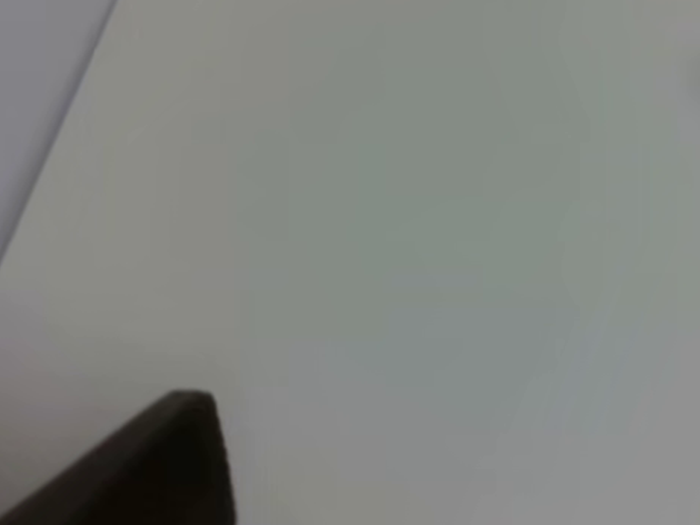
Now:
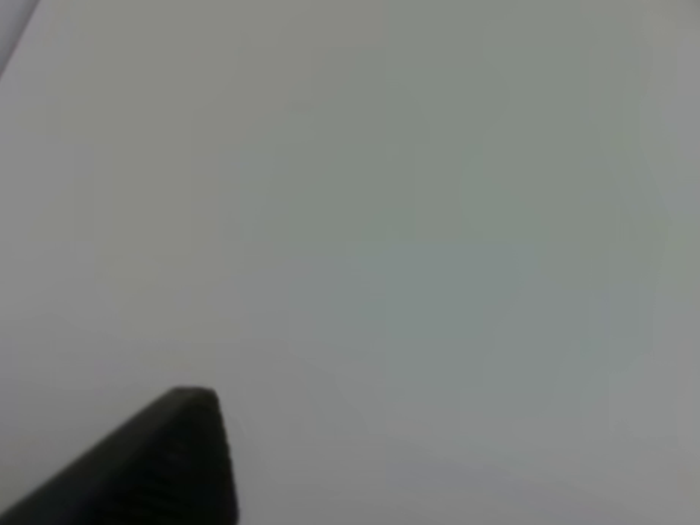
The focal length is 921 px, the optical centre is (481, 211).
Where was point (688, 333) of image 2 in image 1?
[696, 465]
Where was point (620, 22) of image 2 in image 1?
[632, 117]
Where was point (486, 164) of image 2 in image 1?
[498, 278]
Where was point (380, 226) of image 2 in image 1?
[393, 347]
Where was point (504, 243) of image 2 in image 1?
[515, 365]
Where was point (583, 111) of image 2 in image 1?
[595, 218]
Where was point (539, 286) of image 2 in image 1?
[549, 413]
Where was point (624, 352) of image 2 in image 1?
[633, 487]
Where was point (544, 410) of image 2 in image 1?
out of view
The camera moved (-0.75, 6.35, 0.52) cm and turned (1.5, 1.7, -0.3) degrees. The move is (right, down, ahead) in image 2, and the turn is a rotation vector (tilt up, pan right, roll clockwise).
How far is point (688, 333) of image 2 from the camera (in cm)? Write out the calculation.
In image 1: (696, 465)
Lens distortion: small
Without the rotation = (696, 465) rotated by (-1.5, -1.7, 0.3) degrees = (667, 490)
Disparity in y = 490 - 333 = 157 px
Pixels from centre = 490 - 211 = 279 px
Depth = (focal length * move down - pixels from centre * move ahead) / disparity = (921 * 6.35 - 279 * 0.52) / 157 = (5848.35 - 145.08) / 157 = 5703.27 / 157 = 36.3 cm
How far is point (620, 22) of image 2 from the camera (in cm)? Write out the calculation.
In image 1: (632, 117)
Lens distortion: small
Without the rotation = (632, 117) rotated by (-1.5, -1.7, 0.3) degrees = (604, 142)
Disparity in y = 142 - 22 = 120 px
Pixels from centre = 142 - 211 = -69 px
Depth = (focal length * move down - pixels from centre * move ahead) / disparity = (921 * 6.35 - (-69) * 0.52) / 120 = (5848.35 - (-35.88)) / 120 = 5884.23 / 120 = 49.0 cm
